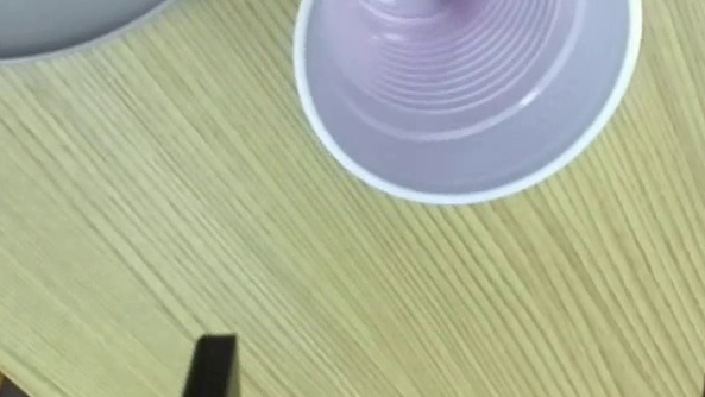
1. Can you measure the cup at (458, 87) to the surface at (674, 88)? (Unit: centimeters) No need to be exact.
12 cm.
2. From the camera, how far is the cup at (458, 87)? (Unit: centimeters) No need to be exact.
30 cm.
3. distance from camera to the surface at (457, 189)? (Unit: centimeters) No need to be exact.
26 cm.
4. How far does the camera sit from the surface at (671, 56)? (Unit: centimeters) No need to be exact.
37 cm.
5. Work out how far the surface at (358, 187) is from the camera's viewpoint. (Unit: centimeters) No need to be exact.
39 cm.
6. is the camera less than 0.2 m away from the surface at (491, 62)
No.
